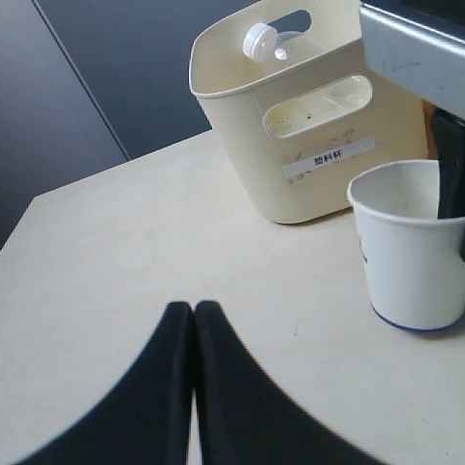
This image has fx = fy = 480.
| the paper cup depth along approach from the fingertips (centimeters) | 14.9 |
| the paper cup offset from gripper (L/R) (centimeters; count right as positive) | 13.5 |
